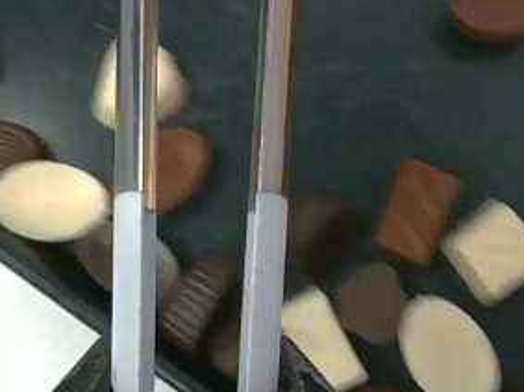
How far back from the lens is the brown chocolate at pixel (423, 198)?
[A] 415 mm
[B] 180 mm
[C] 273 mm
C
What does the brown chocolate at pixel (423, 198) measure across? No need to be exact.
21 mm
Please, the length of the brown chocolate at pixel (423, 198)?
[A] 61 mm
[B] 34 mm
B
